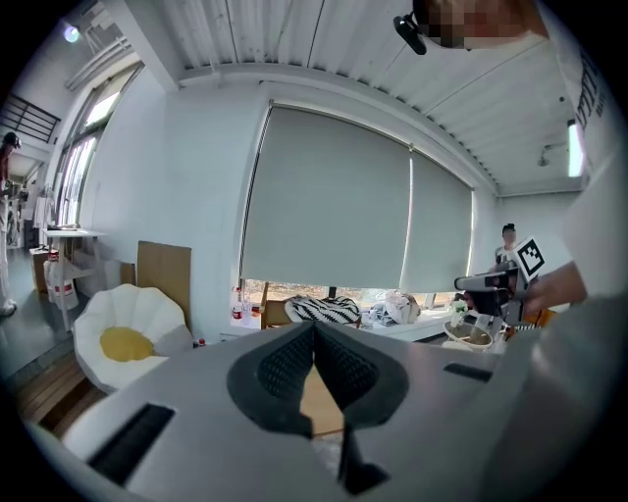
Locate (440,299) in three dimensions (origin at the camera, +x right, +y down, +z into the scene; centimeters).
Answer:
(201.5, 77.6, 186.0)

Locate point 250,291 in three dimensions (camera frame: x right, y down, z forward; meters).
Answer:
(-0.607, 0.402, 1.361)

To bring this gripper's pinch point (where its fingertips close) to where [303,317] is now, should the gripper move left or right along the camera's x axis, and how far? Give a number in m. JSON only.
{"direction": "left", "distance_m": 0.066}

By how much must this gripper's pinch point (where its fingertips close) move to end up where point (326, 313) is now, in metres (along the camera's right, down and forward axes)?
(0.077, 0.343, 0.782)

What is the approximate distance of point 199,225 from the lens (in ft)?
3.215

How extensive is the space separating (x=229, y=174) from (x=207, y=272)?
787mm

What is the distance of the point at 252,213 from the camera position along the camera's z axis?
1.227 metres

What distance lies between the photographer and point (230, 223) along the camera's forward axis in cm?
102.4

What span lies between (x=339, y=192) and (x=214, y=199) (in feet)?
3.549

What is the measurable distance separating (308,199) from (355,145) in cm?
81.0

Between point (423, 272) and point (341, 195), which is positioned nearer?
point (341, 195)

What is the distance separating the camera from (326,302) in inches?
43.97

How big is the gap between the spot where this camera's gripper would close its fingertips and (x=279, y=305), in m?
1.043

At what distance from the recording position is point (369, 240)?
4.772 ft

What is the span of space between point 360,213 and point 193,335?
197.9cm

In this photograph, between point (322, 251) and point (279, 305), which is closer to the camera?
point (279, 305)

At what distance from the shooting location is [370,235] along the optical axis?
145.2 centimetres

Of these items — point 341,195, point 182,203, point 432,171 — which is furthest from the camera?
point 432,171

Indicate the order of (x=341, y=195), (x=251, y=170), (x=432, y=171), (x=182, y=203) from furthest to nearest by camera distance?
(x=432, y=171)
(x=341, y=195)
(x=251, y=170)
(x=182, y=203)

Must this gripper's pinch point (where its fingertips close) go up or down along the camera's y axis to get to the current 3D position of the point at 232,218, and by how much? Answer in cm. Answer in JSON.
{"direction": "up", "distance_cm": 29.9}

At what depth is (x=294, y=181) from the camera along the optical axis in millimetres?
1267

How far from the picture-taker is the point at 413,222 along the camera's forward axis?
154.8cm

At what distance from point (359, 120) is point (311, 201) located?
3.674 ft

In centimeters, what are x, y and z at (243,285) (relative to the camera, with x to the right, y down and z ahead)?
(-65.6, 33.5, 131.8)

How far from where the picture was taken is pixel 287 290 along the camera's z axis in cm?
147.2

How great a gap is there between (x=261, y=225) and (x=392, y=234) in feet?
4.395

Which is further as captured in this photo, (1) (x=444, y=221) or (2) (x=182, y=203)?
(1) (x=444, y=221)
